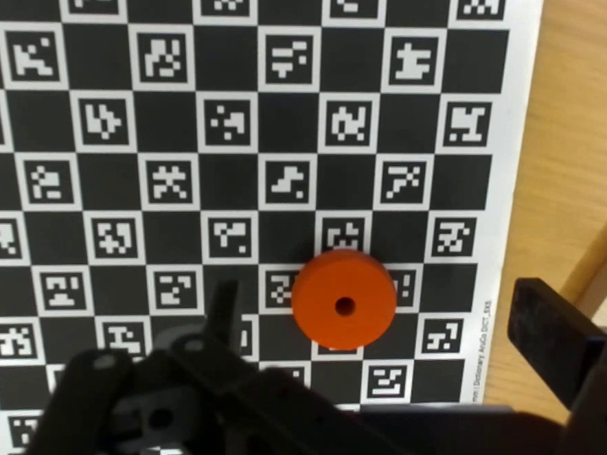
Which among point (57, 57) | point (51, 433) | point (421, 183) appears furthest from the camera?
point (421, 183)

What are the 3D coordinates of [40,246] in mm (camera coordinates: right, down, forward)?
(-92, 7, 172)

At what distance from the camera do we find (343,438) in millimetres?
79

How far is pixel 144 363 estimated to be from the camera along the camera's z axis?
0.374 ft

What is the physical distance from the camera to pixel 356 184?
0.573 feet

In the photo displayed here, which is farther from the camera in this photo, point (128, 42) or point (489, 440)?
point (128, 42)

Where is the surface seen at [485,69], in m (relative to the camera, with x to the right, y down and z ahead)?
(0.059, -0.052, 0.167)

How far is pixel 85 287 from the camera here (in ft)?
0.58

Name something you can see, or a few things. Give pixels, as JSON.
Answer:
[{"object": "orange ring", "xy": [345, 300]}]

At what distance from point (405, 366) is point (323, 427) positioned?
0.12 metres

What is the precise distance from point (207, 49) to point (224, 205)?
0.05m

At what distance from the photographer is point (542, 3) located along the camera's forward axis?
0.16m

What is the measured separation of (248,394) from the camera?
90 millimetres

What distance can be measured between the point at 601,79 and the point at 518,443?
5.47 inches

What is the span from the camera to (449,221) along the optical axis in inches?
7.14

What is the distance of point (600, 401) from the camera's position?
92mm

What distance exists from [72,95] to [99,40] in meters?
0.02

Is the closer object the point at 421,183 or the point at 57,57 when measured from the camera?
the point at 57,57
